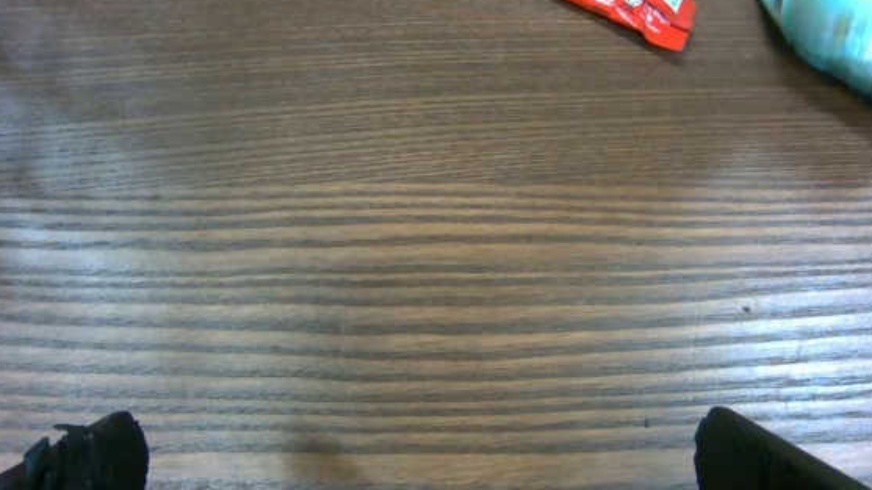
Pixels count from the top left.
Lining my fingers up with the red wrapper at (639,0) takes a sideways move of 8.4 centimeters right.
The along-axis distance from the fingertips to the red wrapper at (639,0) works out to 16.0 centimeters.
The end effector points straight at the packet at (855,22) after shifting 16.2 centimeters right and 6.9 centimeters up.
Counting only the direction the gripper points, the packet at (855,22) is ahead of the jaw tips by 14.3 centimeters.
In this camera frame, the fingers aim at the red wrapper at (639,0) once they move up.
